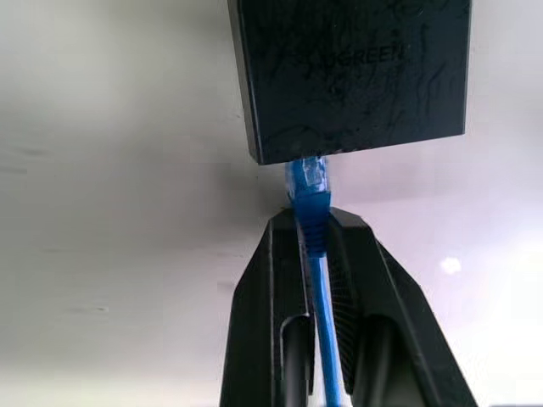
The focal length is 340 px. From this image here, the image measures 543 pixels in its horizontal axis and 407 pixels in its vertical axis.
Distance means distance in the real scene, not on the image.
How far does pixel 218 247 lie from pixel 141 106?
0.149 ft

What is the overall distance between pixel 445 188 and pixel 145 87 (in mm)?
94

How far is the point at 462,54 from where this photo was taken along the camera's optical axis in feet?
0.219

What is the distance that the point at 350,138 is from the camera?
0.070 meters

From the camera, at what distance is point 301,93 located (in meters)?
0.066

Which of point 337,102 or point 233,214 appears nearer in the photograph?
point 337,102

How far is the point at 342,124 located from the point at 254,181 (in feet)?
0.121

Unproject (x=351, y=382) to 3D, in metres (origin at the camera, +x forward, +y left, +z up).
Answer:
(0.071, -0.018, -0.038)

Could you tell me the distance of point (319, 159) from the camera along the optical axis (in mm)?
82

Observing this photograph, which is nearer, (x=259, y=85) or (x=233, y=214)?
(x=259, y=85)

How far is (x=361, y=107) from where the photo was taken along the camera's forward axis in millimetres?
68

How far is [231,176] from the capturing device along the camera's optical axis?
0.097 metres

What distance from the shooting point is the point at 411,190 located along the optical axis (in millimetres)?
104

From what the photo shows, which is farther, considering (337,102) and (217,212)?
(217,212)

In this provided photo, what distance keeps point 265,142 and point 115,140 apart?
4.4cm

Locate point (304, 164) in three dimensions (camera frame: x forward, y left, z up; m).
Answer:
(0.083, -0.009, 0.009)

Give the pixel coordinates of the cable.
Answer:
(313, 213)

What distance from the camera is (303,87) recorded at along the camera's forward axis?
0.065 metres
